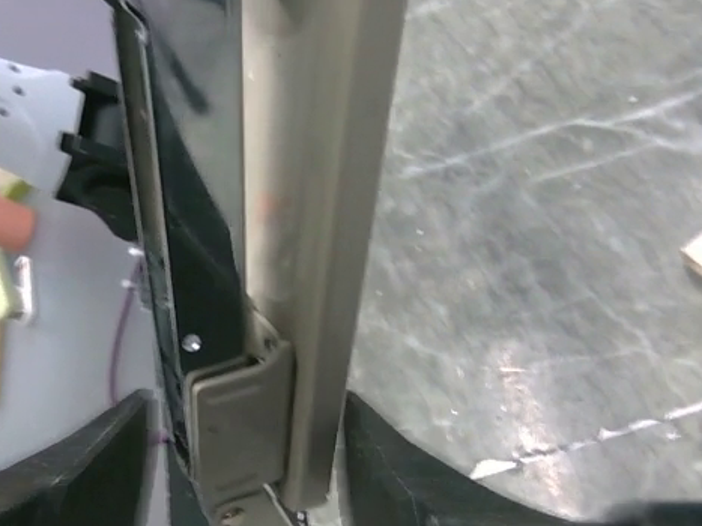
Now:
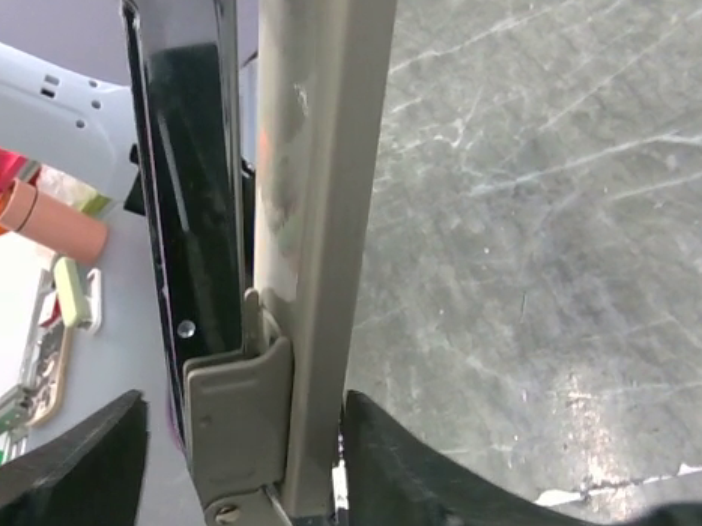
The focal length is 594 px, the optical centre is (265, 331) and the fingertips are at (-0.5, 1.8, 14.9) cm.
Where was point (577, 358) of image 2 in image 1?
[508, 334]
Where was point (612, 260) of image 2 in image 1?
[536, 240]
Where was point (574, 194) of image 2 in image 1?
[500, 176]
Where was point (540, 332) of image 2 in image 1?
[472, 311]
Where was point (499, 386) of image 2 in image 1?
[436, 364]
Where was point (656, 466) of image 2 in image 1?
[579, 433]
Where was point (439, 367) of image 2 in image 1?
[379, 347]
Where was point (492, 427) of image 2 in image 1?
[431, 403]
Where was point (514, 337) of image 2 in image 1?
[449, 315]
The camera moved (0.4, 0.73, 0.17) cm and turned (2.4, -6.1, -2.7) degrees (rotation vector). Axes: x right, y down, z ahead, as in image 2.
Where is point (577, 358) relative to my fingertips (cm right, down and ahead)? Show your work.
Match in image 1: (508, 334)
Lens distortion: small
Corrected for the turn = (508, 334) rotated by (-2.4, 6.1, 2.7) degrees = (585, 373)
Parallax in y = 373 − 358 = 15 px
Pixels from centre = 373 − 331 = 42 px
Depth = (focal length × move down − pixels from centre × move ahead) ÷ parallax = (594 × 0.73 − 42 × 0.17) ÷ 15 = (433.62 − 7.14) ÷ 15 = 426.48 ÷ 15 = 28.4 cm
Right of the camera ≈ 15.1 cm
Down from the camera ≈ 1.3 cm
Offset = (right, down, depth) − fingertips = (15.1, 1.3, 28.4) − (-0.5, 1.8, 14.9) = (15.6, -0.5, 13.5) cm
Between the fingers? no
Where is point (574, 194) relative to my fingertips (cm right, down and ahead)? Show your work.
Match in image 1: (500, 176)
Lens distortion: small
Corrected for the turn = (500, 176) rotated by (-2.4, 6.1, 2.7) degrees = (581, 208)
Parallax in y = 208 − 194 = 14 px
Pixels from centre = 208 − 331 = -123 px
Depth = (focal length × move down − pixels from centre × move ahead) ÷ parallax = (594 × 0.73 − (-123) × 0.17) ÷ 14 = (433.62 − (-20.91)) ÷ 14 = 454.53 ÷ 14 = 32.5 cm
Right of the camera ≈ 17.2 cm
Down from the camera ≈ -7.6 cm
Offset = (right, down, depth) − fingertips = (17.2, -7.6, 32.5) − (-0.5, 1.8, 14.9) = (17.7, -9.4, 17.6) cm
Between the fingers? no
